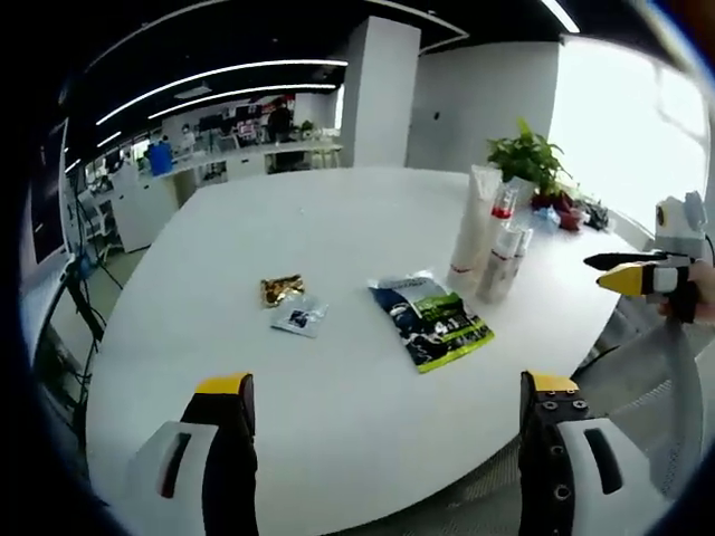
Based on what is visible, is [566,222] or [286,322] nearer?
[286,322]

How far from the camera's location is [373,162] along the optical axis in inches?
105.17

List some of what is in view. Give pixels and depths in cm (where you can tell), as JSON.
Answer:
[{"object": "window", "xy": [615, 123]}, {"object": "white desk", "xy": [335, 246], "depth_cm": 43.1}]

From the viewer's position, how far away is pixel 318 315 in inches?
11.35

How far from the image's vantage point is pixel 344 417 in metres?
0.186

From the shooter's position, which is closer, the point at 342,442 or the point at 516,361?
the point at 342,442

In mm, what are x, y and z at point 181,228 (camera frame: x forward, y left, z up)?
(466, 550, 128)

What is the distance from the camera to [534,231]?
64.5cm

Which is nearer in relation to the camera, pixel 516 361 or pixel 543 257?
pixel 516 361

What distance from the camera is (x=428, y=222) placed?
571 millimetres

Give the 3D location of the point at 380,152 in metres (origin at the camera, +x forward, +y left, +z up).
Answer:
(2.620, 0.012, 1.497)

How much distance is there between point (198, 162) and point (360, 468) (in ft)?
9.525

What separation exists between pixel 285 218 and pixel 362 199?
24.5 centimetres

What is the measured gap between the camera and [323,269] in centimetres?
37.0

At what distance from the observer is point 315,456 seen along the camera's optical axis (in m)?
0.150

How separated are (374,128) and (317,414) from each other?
288.7 centimetres

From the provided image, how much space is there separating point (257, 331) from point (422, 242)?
1.148ft

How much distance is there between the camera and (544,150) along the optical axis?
27.34 inches
